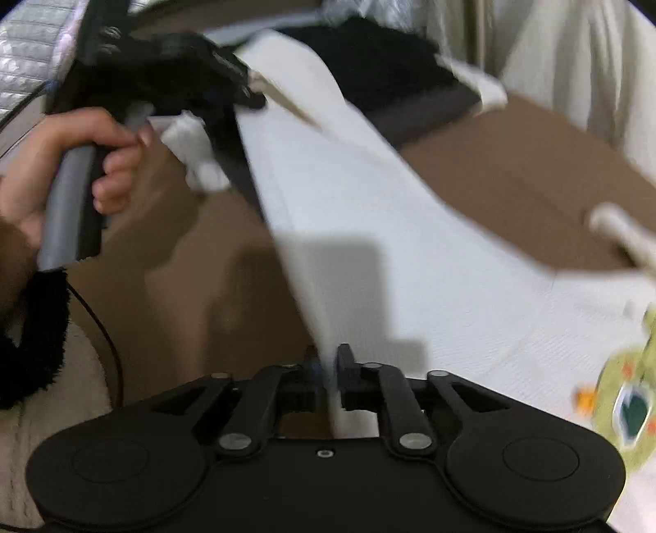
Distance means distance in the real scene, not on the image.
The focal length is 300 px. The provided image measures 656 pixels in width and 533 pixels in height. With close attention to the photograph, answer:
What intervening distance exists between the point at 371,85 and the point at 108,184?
26.3 cm

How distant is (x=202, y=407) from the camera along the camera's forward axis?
0.070 metres

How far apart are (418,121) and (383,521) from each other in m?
0.342

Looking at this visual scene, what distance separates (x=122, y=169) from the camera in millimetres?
160

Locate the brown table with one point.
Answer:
(533, 172)

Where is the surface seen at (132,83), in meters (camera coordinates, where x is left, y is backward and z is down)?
(0.116, -0.126, -0.124)

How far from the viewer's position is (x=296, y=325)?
0.678 ft

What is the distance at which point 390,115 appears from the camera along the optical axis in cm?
27.4

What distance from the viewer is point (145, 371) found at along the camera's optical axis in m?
0.212

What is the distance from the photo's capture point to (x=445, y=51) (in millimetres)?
747

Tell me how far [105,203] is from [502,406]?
9.02 inches

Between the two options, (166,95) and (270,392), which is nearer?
(270,392)

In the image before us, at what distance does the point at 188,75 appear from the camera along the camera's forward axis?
0.138m

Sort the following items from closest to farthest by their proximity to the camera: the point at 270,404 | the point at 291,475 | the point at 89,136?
1. the point at 291,475
2. the point at 270,404
3. the point at 89,136

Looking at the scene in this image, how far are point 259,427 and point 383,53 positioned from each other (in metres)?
0.373

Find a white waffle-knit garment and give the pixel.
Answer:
(369,213)

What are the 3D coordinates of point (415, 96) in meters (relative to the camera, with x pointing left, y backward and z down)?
(-0.102, -0.281, -0.213)

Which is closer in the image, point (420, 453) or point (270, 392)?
point (420, 453)

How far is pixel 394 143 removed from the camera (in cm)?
28.1
